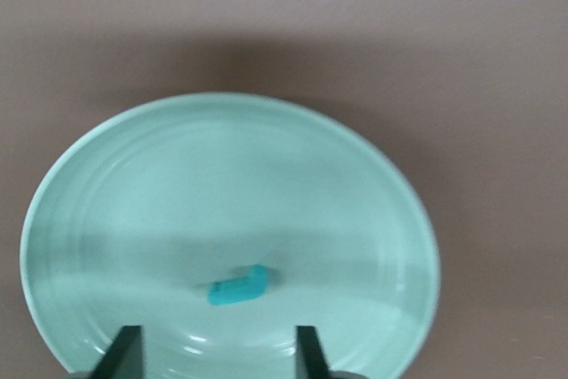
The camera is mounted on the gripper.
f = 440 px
Before grasping the green plate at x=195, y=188, should you move the gripper right?
No
In gripper-forward terms, how far away is the green plate from the tips? Answer in a sentence.
Looking down the gripper's axis, the fingertips are behind the green plate by 52 millimetres.
Does the robot need to move its hand up or down, as its camera sees things, to point at the green plate? Answer in a sentence.
In image space, the end effector points at the green plate after moving up.
